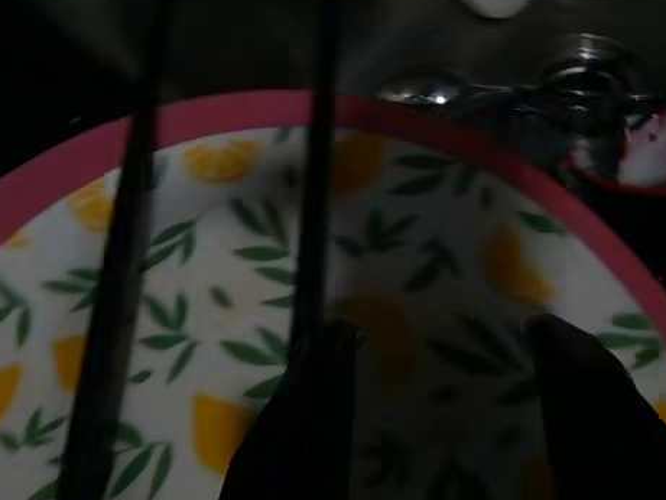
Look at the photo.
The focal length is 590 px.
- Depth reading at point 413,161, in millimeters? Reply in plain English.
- Around 143 millimeters.
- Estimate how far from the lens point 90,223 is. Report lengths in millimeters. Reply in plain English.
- The camera is 158 millimeters from point 90,223.
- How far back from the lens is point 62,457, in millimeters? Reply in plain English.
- About 138 millimeters from the camera.
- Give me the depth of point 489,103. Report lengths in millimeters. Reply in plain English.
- Its depth is about 435 millimeters.
